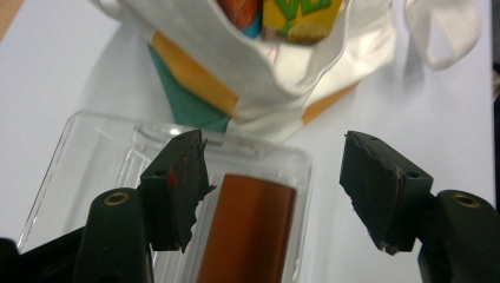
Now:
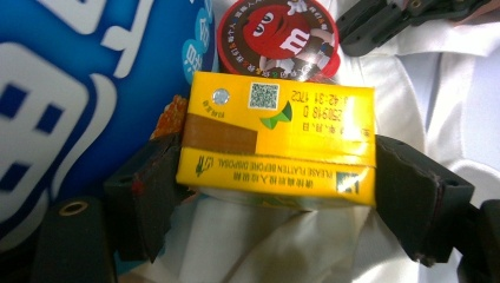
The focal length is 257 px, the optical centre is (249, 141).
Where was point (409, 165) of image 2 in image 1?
on the gripper
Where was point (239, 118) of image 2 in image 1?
out of view
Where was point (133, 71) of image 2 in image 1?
out of view
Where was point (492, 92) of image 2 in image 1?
out of view
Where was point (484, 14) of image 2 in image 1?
out of view
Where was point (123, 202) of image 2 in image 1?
on the gripper
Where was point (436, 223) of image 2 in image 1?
on the gripper
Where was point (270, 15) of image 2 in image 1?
out of view
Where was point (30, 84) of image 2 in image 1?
out of view
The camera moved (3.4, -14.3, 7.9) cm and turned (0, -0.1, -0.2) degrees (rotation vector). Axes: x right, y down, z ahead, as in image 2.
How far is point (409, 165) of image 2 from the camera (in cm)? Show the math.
Match in image 1: it moves with the camera, so can't triangulate
Estimated depth ≈ 6.9 cm
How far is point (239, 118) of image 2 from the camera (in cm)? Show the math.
Match in image 1: out of view, so can't triangulate
Estimated depth ≈ 8.0 cm
